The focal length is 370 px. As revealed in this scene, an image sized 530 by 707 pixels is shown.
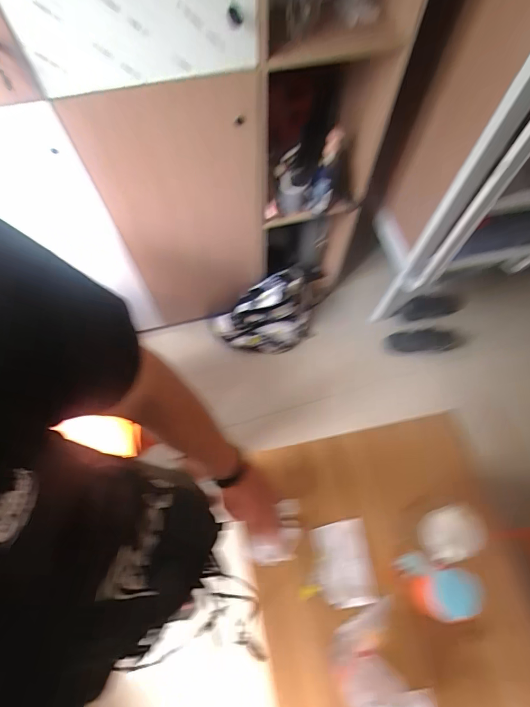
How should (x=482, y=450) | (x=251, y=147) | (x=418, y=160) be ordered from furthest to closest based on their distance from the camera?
1. (x=482, y=450)
2. (x=418, y=160)
3. (x=251, y=147)

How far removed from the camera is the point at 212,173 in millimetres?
1068

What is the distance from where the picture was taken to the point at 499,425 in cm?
239.8

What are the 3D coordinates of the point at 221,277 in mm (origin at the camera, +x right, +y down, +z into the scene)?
(-186, -327, 1594)

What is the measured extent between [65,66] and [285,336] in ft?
3.74

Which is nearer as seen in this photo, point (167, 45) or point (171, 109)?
point (167, 45)

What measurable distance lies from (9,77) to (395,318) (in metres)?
1.57

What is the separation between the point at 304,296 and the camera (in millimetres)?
1654

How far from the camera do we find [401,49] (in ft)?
2.84

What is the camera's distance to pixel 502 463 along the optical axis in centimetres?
233.3

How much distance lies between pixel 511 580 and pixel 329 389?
1.06 m

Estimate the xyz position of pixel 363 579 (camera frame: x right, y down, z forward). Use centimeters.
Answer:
(17.8, 40.8, 67.5)

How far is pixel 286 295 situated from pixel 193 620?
1214mm

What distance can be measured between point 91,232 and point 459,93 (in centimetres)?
109.5

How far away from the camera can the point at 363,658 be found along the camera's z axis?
0.53 metres

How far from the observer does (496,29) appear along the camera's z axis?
2.789 ft

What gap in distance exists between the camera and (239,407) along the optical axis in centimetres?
170.8

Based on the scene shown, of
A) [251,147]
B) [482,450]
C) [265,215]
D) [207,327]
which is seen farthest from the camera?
[482,450]

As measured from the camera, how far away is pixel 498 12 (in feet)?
2.68

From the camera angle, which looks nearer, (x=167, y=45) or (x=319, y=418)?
(x=167, y=45)

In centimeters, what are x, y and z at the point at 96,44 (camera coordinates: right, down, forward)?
(-32.2, -58.7, 71.0)

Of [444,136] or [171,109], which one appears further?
[444,136]

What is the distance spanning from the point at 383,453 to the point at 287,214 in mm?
820
